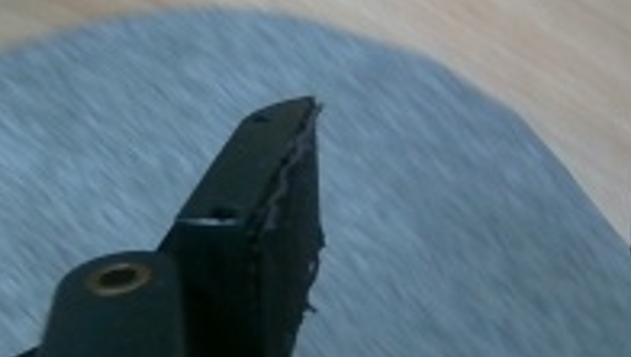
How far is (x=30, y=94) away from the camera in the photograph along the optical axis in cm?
18.1

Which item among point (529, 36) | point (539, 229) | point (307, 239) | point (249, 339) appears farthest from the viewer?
point (529, 36)

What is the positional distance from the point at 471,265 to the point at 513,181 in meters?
0.022

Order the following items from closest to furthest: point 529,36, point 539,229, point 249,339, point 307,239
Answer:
point 249,339, point 307,239, point 539,229, point 529,36

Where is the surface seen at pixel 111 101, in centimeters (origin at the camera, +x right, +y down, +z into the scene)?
(-4.9, -1.9, 17.8)

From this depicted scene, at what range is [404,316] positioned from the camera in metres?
0.152

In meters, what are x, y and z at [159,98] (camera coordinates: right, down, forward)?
(-0.037, -0.020, 0.177)

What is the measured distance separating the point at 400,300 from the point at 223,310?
0.083 m

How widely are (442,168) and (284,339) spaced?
0.279ft

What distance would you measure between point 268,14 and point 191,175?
1.75 inches

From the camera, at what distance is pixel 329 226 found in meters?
0.161

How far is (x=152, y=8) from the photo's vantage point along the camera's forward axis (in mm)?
192

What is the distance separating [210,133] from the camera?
0.173 meters

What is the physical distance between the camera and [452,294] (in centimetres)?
15.1

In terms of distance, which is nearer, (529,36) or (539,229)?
(539,229)

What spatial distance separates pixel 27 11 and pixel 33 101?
0.033 meters

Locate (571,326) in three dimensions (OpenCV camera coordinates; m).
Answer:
(0.054, 0.031, 0.145)

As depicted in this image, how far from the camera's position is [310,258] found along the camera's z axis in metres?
0.102

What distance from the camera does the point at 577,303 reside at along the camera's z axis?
14.6 centimetres

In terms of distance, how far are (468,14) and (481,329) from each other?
80 mm

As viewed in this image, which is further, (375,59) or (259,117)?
(375,59)

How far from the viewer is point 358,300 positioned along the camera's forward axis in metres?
0.155

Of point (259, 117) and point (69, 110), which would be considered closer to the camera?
point (259, 117)
